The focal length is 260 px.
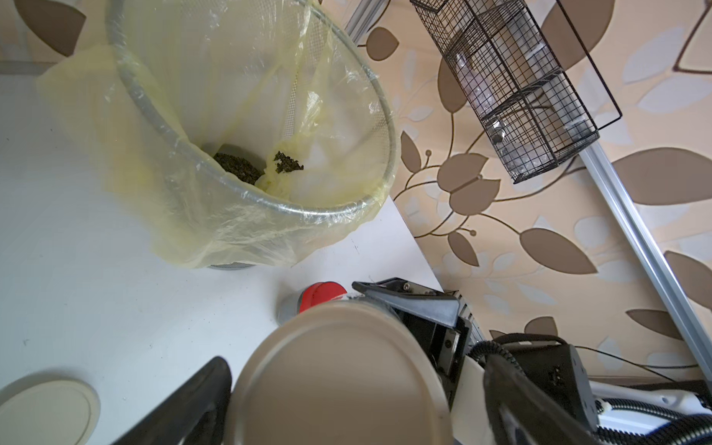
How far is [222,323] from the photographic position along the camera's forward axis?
382 mm

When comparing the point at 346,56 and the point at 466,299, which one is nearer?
the point at 346,56

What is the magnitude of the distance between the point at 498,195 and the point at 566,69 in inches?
9.83

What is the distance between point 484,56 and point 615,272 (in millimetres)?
477

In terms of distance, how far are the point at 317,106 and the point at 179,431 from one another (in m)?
0.35

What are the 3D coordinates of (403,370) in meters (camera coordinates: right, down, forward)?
(0.016, 0.046, 0.084)

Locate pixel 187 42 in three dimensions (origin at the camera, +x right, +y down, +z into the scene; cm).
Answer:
(-16.8, -16.8, 25.9)

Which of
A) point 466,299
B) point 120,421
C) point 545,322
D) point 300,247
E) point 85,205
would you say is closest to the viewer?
point 300,247

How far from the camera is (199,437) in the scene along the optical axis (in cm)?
7.7

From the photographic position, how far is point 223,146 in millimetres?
408

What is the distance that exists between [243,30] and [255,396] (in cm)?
34.5

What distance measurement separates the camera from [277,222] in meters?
0.20

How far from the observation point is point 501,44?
0.49 metres

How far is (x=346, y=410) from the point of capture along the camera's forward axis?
3.24 inches

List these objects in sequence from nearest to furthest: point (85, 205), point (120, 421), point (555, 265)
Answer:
point (120, 421)
point (85, 205)
point (555, 265)

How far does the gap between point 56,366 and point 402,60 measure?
78.2 centimetres

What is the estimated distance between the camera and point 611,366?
57.1 cm

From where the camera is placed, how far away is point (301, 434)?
8.1 centimetres

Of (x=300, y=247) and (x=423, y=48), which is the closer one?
(x=300, y=247)

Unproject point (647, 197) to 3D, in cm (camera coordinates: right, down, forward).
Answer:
(51.3, -4.1, 44.8)

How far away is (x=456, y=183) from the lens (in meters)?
0.66

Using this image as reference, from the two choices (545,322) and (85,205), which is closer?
(85,205)

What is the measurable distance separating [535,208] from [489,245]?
0.14 metres
